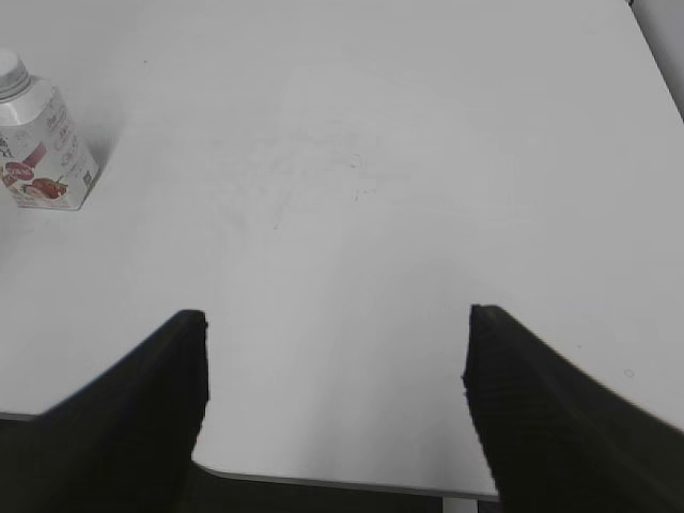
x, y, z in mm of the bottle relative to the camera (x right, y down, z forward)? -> (-228, -53, 408)
